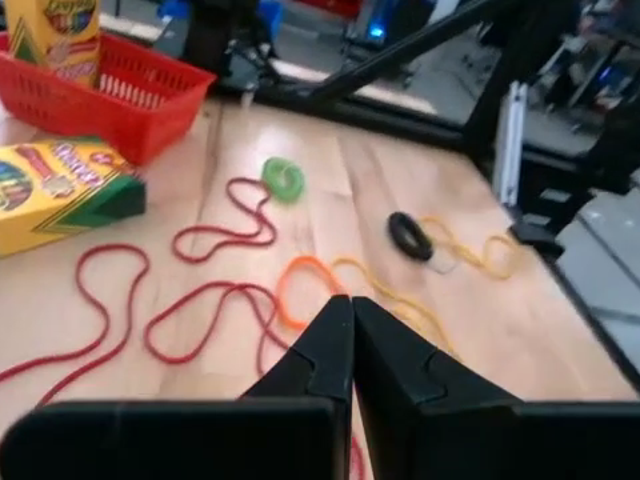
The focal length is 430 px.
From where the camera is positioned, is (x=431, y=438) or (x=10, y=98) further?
(x=10, y=98)

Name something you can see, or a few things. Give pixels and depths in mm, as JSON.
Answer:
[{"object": "upright crayon box", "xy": [52, 32], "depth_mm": 335}]

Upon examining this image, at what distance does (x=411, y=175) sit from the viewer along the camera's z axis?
0.497 meters

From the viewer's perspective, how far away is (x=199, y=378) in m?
0.227

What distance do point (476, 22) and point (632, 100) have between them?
0.942 ft

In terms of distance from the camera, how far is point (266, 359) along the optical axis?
24.8cm

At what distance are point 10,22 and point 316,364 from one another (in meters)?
0.389

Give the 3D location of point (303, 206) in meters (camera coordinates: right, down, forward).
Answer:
(-0.015, -0.030, 0.382)

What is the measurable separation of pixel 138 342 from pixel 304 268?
12.8cm

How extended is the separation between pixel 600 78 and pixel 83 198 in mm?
4456

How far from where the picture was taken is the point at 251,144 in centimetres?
44.1

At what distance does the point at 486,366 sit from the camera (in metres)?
0.298

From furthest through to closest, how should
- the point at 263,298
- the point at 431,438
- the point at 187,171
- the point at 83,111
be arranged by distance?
the point at 187,171, the point at 83,111, the point at 263,298, the point at 431,438

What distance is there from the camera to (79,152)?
0.980 ft

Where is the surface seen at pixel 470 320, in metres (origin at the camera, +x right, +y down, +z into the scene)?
(0.114, 0.062, 0.330)

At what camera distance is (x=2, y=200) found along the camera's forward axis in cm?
24.5

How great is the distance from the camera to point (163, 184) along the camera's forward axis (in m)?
0.346
